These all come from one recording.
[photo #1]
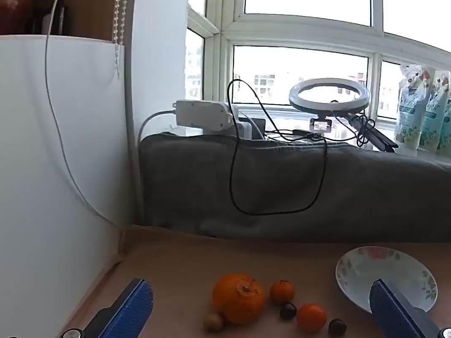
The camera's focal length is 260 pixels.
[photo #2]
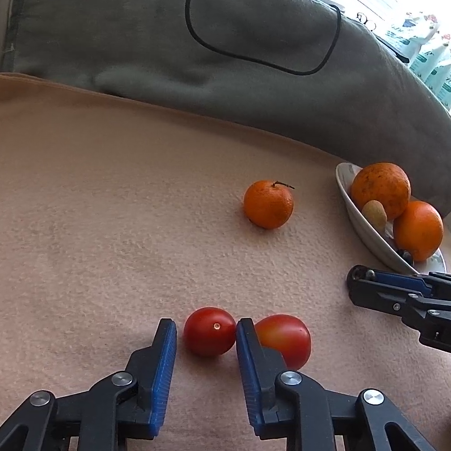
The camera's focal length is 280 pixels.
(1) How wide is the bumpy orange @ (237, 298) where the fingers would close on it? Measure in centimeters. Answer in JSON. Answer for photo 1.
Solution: {"answer_cm": 7.3}
